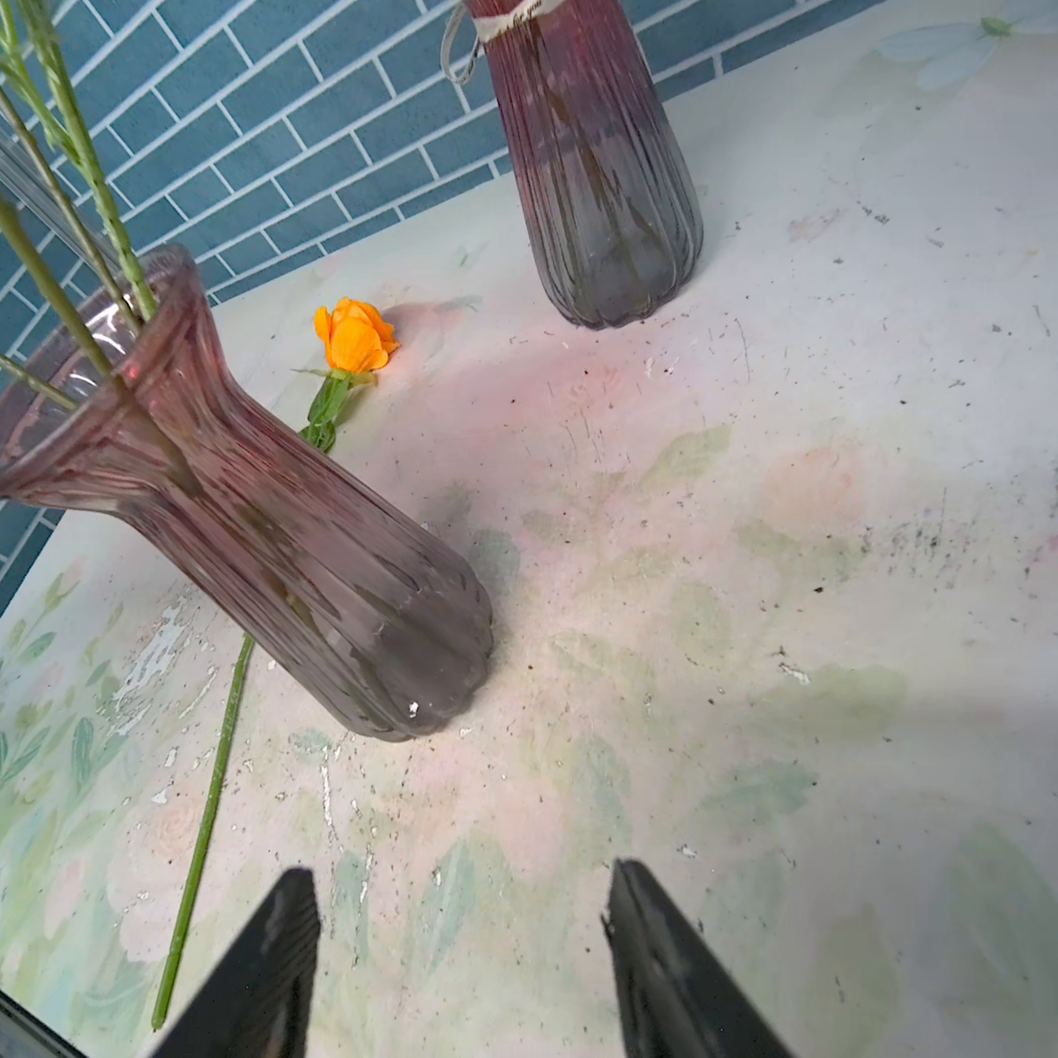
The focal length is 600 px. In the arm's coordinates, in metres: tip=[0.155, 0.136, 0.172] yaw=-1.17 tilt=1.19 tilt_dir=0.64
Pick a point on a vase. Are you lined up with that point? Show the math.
Vase: at (594, 152)
Spot straight below the gripper: (687, 974)
Gap right in the picture ≈ 0.057 m, ignoring height (the point only appears left of the landing spot because of the viewpoint)
Gap up in the picture ≈ 0.342 m
Picture right, in the arm's axes = (cos(yaw), sin(yaw)) = (cos(-1.17), sin(-1.17)) = (0.390, -0.921)
Picture up, in the arm's axes = (-sin(yaw), cos(yaw)) = (0.921, 0.390)
Move = gap right × picture right + gap up × picture up = 0.057 × (0.390, -0.921) + 0.342 × (0.921, 0.390) = (0.337, 0.081) m
Goal = tip + move = (0.155, 0.136) + (0.337, 0.081) = (0.492, 0.217) m
Distance to move = √(0.337² + 0.081²) = 0.347 m
Lined up (within 0.02 m)? 0.347 ≥ 0.02, so no
